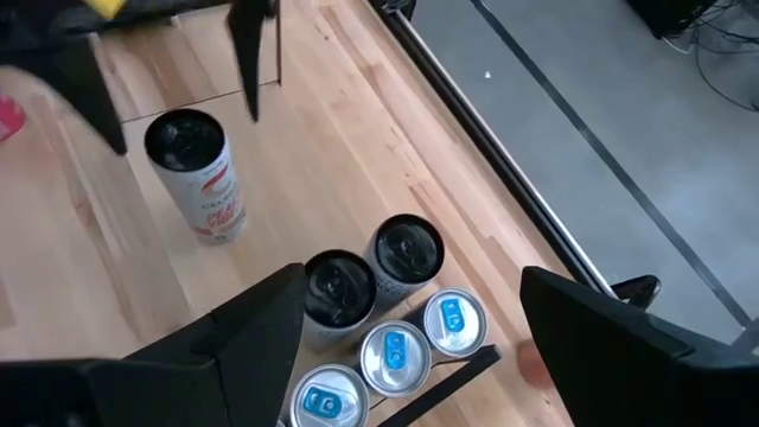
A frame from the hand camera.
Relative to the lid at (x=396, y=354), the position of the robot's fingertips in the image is higher.
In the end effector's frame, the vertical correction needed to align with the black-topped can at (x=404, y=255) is 7.3 cm down.
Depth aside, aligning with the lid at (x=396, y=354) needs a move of 0.4 cm to the left and 13.4 cm down.
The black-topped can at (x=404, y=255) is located 17.5 cm from the end effector's fingertips.
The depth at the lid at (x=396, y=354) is 27.2 cm.
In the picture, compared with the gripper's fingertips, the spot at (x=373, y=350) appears lower.
